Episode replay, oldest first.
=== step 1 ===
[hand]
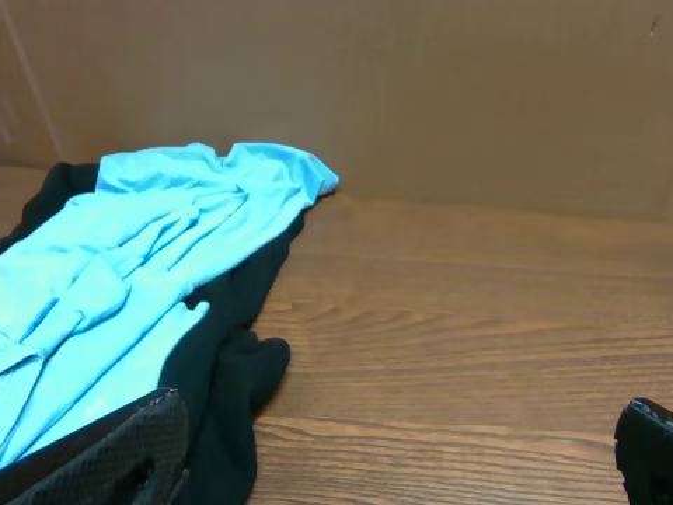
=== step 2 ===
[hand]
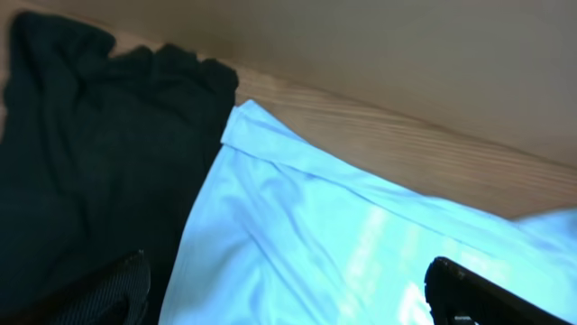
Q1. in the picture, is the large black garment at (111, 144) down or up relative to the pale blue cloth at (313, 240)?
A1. up

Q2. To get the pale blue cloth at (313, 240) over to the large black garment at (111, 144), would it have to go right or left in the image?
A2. left

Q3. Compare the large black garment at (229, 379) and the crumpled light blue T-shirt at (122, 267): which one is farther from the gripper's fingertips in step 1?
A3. the crumpled light blue T-shirt

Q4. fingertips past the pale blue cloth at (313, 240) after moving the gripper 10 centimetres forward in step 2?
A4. no

